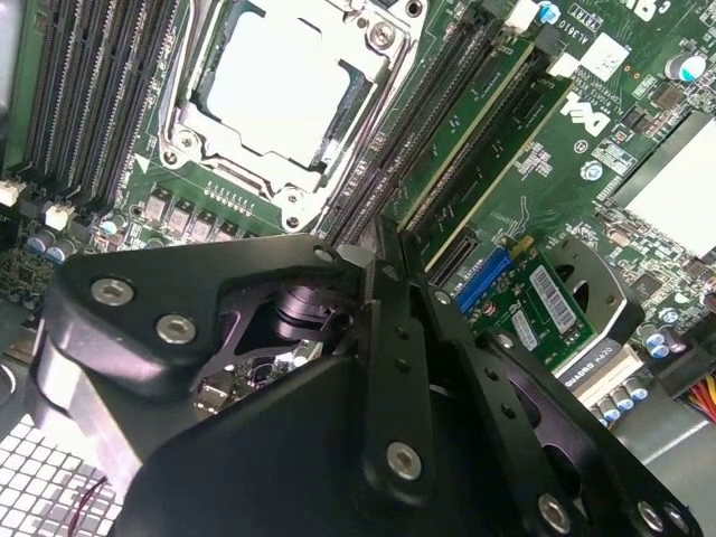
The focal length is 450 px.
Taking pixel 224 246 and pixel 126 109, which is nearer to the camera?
pixel 224 246

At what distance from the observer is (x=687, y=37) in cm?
15.1

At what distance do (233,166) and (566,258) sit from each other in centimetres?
13.3

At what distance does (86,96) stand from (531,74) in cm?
16.5

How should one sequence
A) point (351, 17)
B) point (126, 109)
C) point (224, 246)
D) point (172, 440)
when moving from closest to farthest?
point (172, 440), point (224, 246), point (351, 17), point (126, 109)

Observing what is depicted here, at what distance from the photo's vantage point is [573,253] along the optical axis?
160 mm

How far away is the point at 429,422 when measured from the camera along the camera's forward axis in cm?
7.5

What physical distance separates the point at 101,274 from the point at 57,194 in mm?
136

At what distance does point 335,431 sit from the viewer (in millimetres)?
72

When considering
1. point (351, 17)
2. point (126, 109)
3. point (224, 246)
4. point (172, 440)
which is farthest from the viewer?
point (126, 109)

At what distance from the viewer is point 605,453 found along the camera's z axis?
0.092 meters

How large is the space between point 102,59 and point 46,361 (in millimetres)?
135

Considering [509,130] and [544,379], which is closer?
[544,379]

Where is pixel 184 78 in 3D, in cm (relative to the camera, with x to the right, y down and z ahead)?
(-6.4, -6.9, 16.3)

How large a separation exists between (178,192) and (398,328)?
5.21 inches

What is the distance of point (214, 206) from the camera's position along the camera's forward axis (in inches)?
7.56

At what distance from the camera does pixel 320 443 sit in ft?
0.226

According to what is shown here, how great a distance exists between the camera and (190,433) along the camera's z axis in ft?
0.204

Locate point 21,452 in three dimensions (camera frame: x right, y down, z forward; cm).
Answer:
(-13.6, 7.6, 17.9)

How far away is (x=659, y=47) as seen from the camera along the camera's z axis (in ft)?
0.501

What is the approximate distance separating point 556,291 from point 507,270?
0.035 metres

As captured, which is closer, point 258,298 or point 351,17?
point 258,298

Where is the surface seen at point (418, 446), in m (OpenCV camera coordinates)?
(0.010, 0.028, 0.069)
